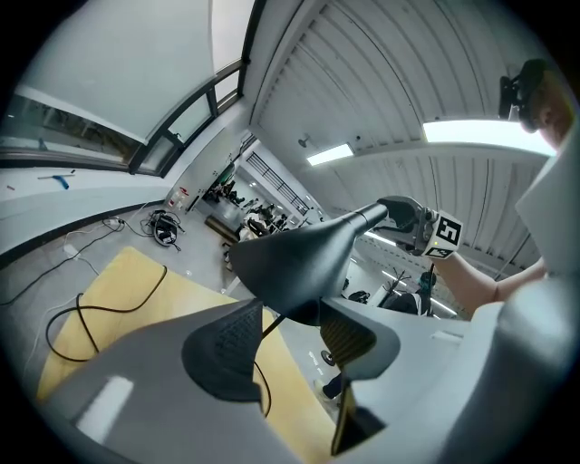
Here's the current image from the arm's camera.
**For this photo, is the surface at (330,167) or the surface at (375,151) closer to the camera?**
The surface at (375,151)

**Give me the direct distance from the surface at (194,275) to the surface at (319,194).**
4.04 m

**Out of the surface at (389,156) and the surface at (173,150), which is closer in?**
The surface at (389,156)

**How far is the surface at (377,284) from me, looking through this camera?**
4.51 m

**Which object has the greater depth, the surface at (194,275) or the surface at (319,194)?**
The surface at (319,194)

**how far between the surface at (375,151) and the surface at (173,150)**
3.26 m

